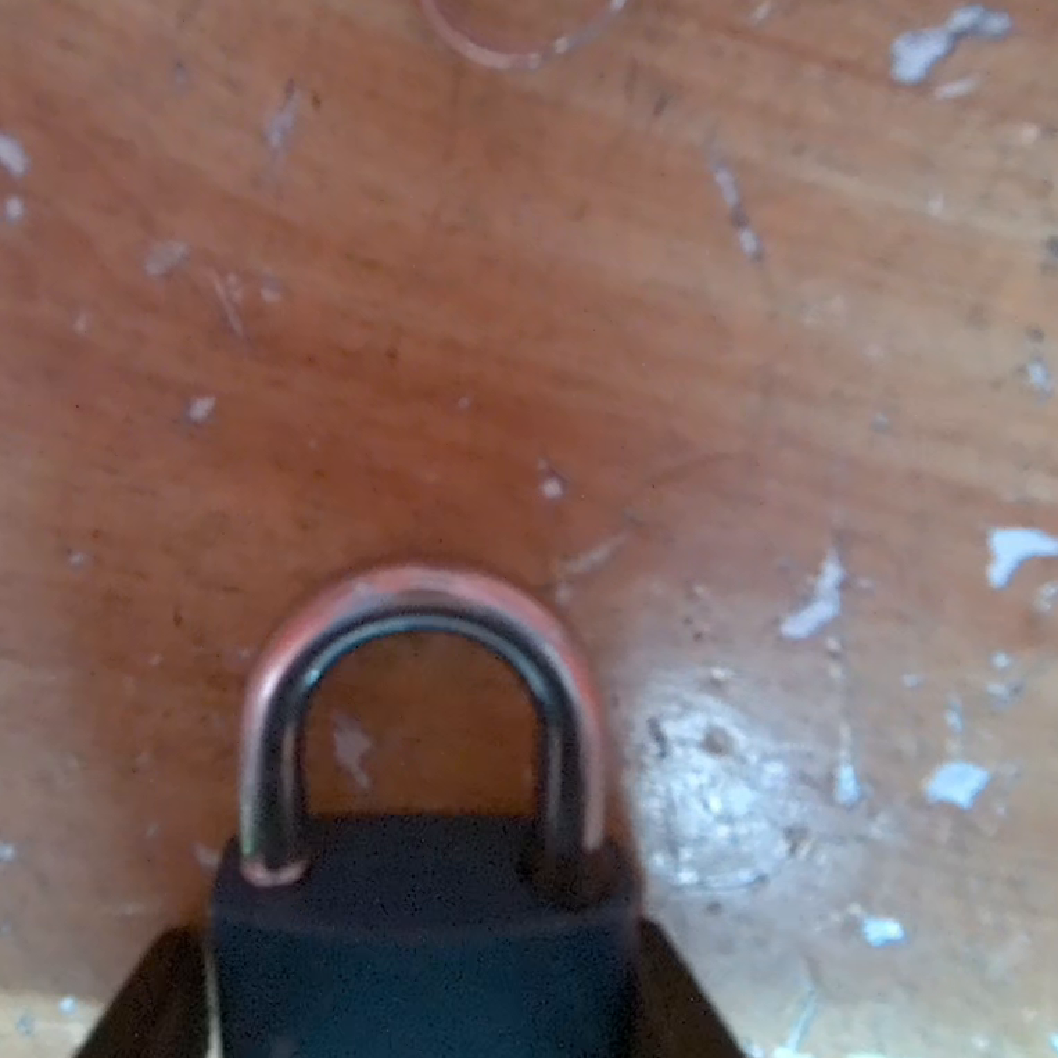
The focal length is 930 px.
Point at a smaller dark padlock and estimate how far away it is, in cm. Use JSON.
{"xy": [419, 942], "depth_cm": 7.9}
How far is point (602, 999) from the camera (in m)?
0.082
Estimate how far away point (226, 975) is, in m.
0.081
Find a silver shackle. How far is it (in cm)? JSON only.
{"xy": [391, 601], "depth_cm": 8.2}
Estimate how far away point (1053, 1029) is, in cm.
10.0
